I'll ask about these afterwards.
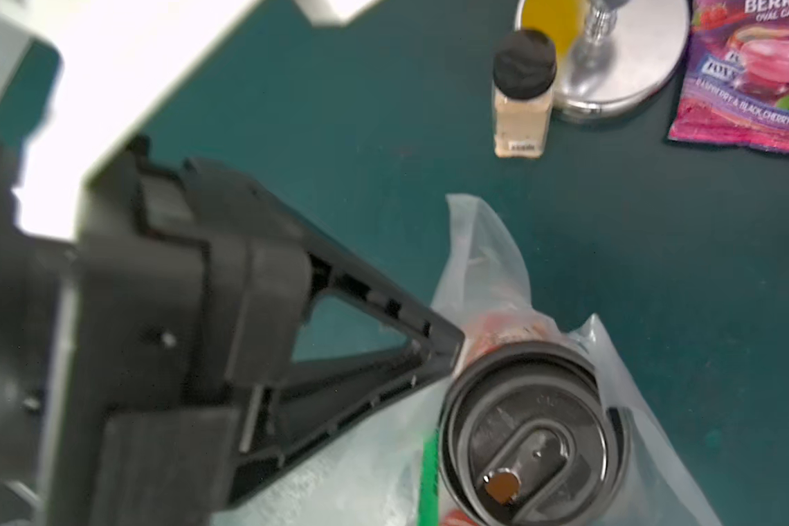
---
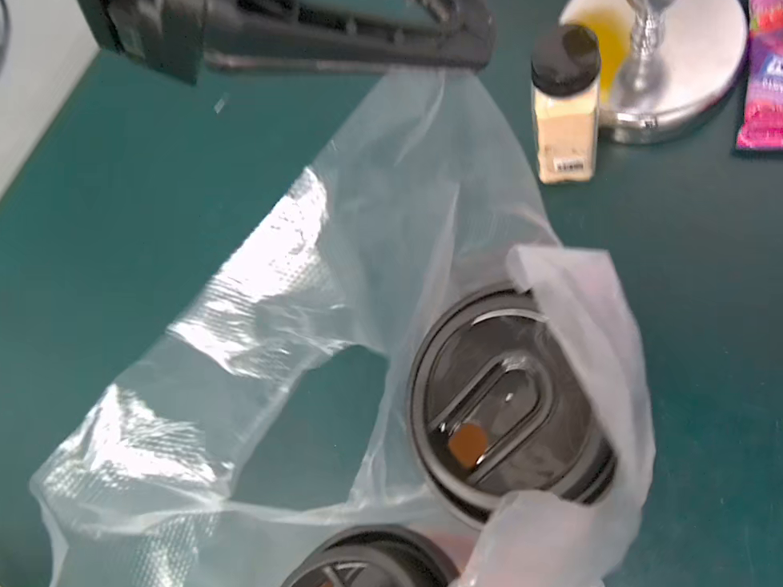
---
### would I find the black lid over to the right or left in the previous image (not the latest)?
right

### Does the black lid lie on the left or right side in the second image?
right

